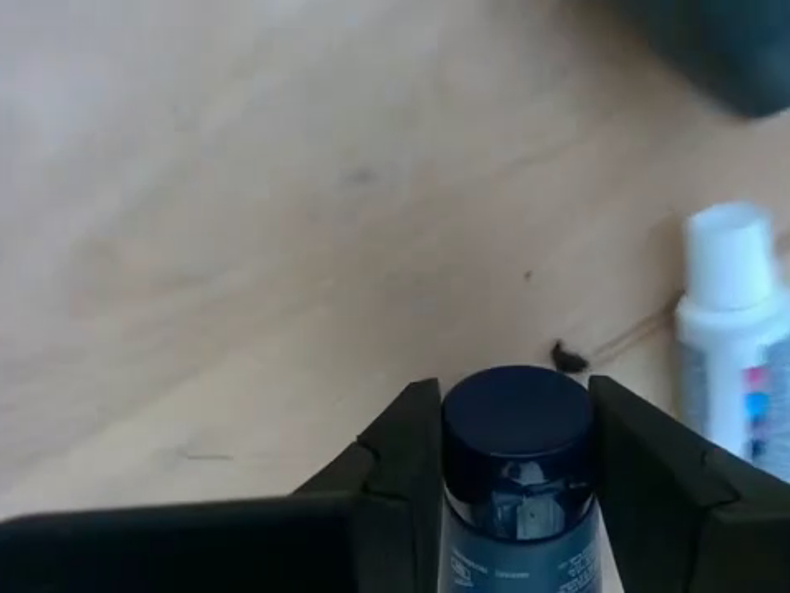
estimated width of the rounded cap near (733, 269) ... 2 cm
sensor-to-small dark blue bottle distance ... 8 cm
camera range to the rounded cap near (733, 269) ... 11 cm
